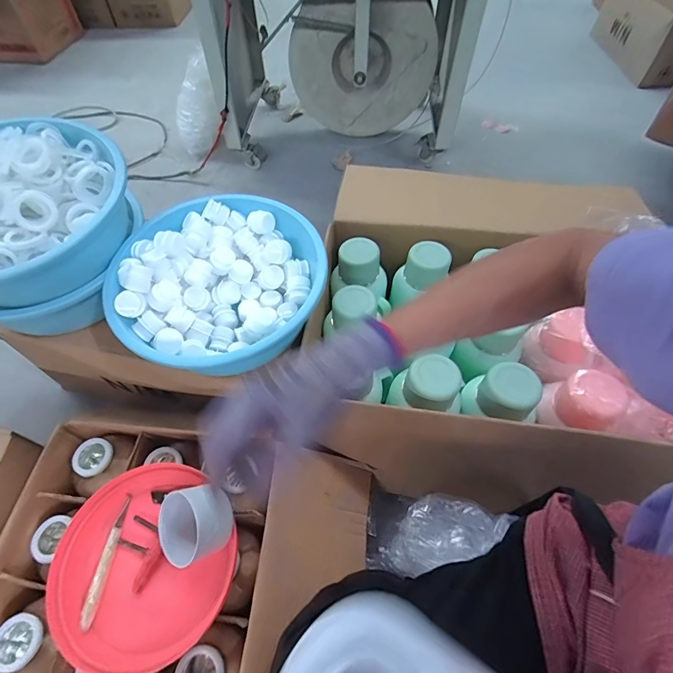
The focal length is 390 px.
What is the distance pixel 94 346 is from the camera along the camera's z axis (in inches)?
27.75

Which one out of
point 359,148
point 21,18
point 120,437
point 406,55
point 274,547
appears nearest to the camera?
point 274,547

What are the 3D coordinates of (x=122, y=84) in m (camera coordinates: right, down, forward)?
(-1.078, -1.269, 1.853)

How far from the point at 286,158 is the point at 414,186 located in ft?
2.318

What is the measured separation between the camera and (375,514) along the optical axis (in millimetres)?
698

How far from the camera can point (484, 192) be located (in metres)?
0.877

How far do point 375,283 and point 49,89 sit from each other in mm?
2219

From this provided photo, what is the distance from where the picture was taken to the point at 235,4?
125.9 centimetres

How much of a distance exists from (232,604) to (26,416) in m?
0.703

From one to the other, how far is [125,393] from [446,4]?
4.705 ft

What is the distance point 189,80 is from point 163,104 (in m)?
0.509

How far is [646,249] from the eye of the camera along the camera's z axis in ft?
0.852

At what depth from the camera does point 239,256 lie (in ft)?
2.398

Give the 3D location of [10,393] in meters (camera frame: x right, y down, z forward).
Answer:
(-0.810, 0.141, 0.932)

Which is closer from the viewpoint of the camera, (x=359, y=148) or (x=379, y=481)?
(x=379, y=481)

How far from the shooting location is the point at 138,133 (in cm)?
154.8

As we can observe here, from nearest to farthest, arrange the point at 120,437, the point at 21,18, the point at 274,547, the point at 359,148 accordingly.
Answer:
1. the point at 274,547
2. the point at 120,437
3. the point at 359,148
4. the point at 21,18

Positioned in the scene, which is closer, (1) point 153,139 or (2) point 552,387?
(2) point 552,387

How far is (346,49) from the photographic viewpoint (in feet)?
3.916

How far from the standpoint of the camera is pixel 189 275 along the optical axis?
66.8 centimetres

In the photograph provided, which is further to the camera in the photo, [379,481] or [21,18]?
[21,18]

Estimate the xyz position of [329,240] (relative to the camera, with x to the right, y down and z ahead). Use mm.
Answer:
(-16, -212, 845)

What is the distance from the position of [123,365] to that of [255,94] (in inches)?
52.66
